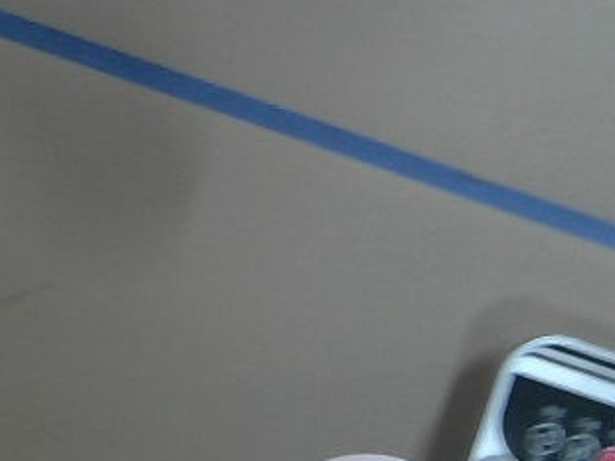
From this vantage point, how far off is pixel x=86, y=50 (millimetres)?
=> 334 mm.
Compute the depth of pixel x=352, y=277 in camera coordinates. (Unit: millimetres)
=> 362 mm.
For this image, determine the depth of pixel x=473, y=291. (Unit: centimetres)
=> 37.3 cm.
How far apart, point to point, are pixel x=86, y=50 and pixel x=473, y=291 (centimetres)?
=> 17.7 cm.
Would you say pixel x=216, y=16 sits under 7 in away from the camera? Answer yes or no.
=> No.
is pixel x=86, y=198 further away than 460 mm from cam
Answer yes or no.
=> No.
